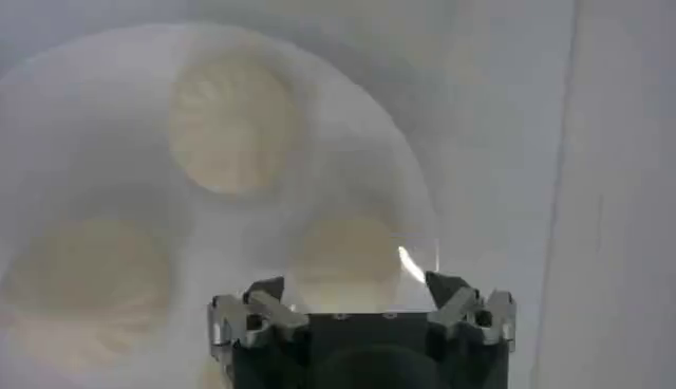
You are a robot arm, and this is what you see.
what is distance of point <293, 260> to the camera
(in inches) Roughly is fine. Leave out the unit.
10
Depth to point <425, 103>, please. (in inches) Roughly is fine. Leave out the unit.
11
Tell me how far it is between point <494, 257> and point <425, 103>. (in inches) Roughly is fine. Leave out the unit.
6
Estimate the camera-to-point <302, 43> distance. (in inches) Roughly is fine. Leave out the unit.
10
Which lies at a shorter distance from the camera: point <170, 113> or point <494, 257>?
point <170, 113>
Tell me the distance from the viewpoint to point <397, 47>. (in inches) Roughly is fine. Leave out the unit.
11
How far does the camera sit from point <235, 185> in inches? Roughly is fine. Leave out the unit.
9
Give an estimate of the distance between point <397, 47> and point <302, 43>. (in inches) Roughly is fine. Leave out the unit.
3
